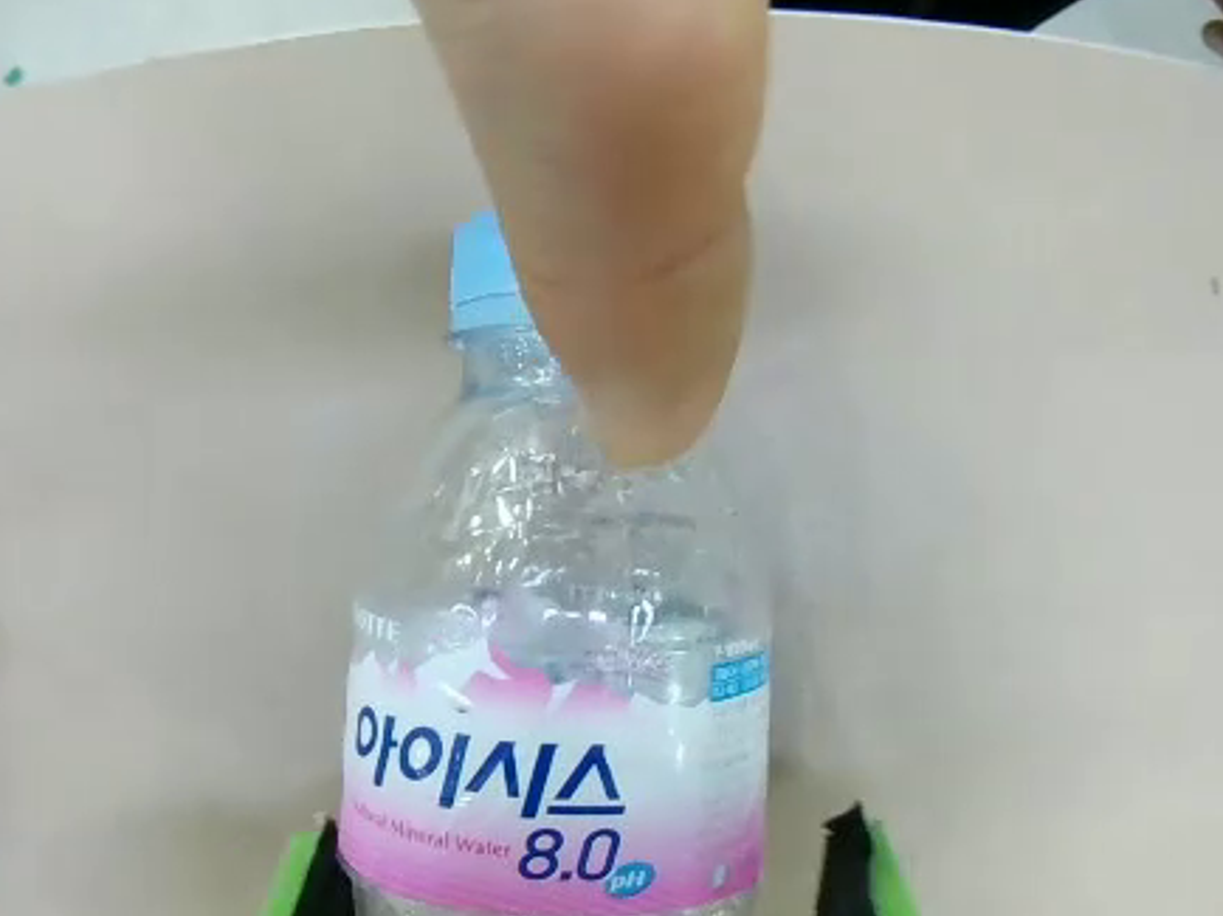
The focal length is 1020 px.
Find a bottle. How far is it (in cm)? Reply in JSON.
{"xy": [556, 680], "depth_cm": 11.6}
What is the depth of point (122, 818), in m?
0.17
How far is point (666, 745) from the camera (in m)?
0.12
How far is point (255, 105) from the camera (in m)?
0.15
